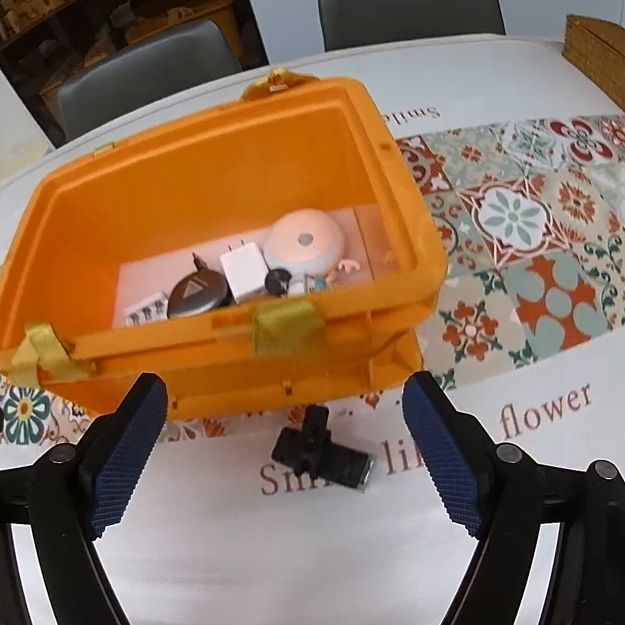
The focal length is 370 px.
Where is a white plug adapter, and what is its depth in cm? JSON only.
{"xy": [244, 268], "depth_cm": 31.5}
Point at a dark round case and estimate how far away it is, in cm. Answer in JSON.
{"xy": [197, 292], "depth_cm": 30.3}
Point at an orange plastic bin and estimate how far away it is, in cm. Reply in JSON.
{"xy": [212, 165], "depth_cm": 29.3}
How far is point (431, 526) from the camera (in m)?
0.206
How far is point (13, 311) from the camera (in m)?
0.223
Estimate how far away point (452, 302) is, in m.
0.293
